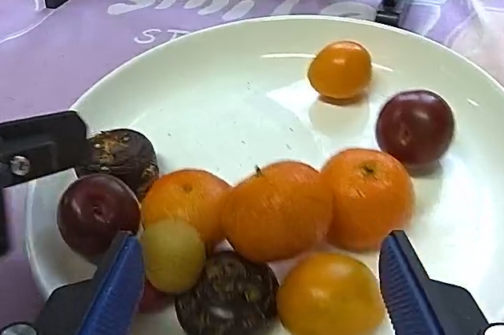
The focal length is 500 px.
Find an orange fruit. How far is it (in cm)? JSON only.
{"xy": [373, 197], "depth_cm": 19.7}
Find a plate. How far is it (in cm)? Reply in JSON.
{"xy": [222, 100], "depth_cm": 30.9}
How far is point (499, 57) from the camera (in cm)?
31.1
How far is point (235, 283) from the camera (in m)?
0.18
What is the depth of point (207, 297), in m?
0.18
